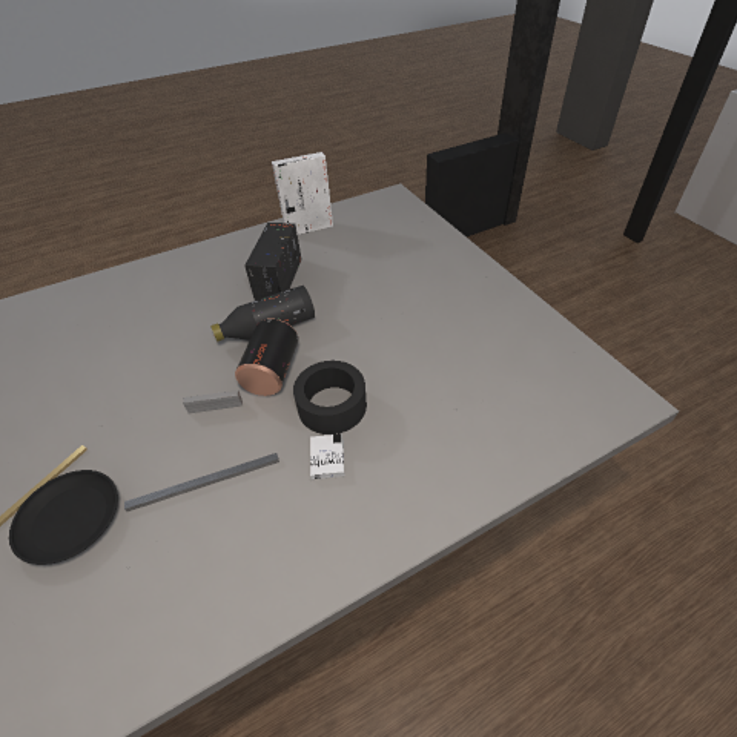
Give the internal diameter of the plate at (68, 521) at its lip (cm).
12.3

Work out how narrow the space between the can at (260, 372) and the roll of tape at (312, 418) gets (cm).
2.5

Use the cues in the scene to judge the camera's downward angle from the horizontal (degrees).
48

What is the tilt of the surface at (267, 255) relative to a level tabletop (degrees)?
0

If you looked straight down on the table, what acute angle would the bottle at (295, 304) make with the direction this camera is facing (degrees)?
66

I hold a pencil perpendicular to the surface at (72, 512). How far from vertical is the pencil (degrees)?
0

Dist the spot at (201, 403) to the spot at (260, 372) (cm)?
10.5

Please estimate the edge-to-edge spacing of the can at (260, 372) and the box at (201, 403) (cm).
1.1

